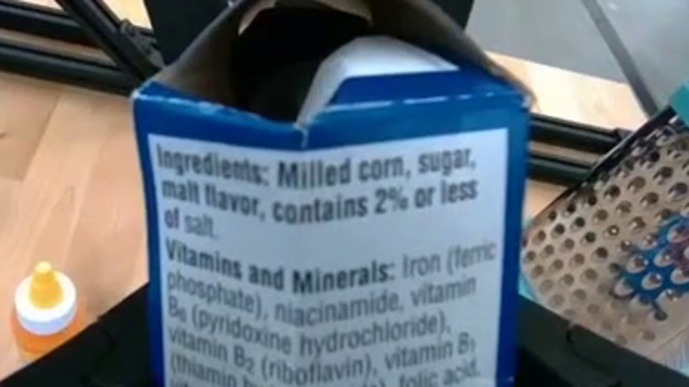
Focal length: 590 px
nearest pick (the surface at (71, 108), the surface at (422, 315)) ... the surface at (422, 315)
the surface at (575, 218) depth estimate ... 443mm
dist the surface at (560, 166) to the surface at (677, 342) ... 211mm
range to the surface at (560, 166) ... 584mm
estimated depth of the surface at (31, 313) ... 255mm
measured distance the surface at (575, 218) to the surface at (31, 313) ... 359mm
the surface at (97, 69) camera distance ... 473mm
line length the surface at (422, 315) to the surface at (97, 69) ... 484mm
